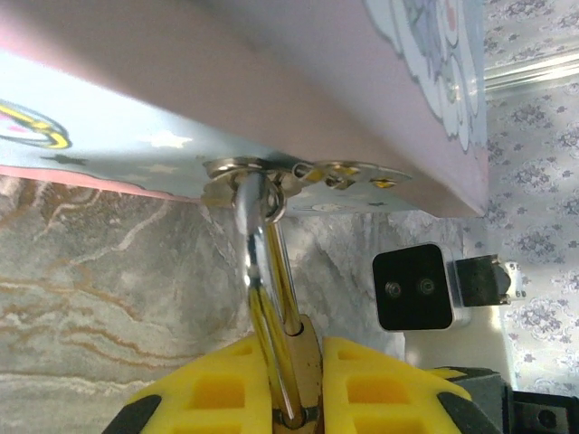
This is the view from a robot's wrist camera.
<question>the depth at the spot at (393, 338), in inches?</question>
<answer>10.0 in</answer>
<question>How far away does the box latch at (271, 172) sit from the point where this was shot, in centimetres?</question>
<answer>6.7 cm</answer>
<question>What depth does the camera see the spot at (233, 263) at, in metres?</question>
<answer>0.126 m</answer>
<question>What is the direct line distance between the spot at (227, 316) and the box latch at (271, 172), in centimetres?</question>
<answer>7.2 cm</answer>
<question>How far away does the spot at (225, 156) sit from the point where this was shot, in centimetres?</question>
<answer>6.4 cm</answer>
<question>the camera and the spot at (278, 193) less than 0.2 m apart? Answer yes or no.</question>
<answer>yes</answer>
